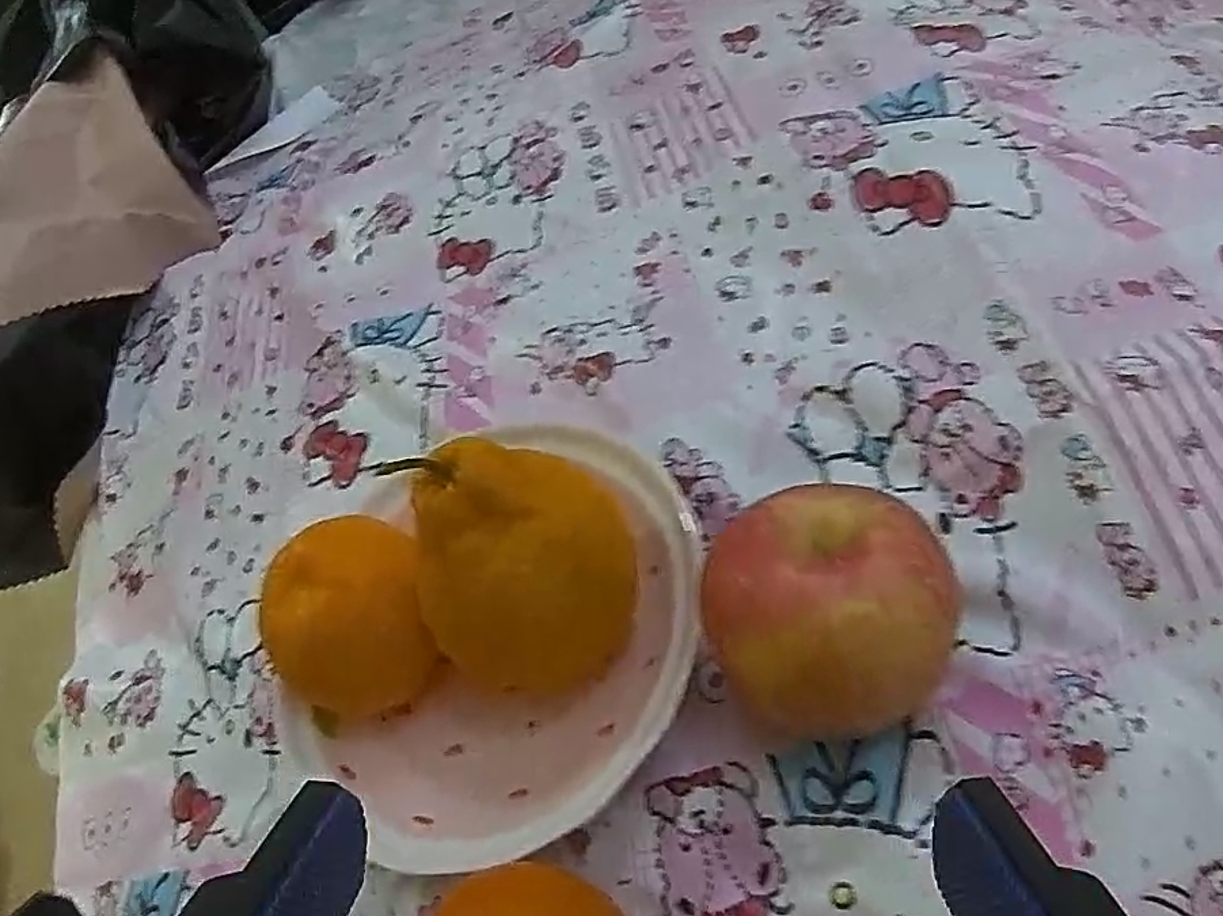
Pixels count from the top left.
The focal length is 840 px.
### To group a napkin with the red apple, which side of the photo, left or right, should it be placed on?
Right.

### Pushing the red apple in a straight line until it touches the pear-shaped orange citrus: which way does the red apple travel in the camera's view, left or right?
Left.

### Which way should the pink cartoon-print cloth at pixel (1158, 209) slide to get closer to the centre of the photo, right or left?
Left.

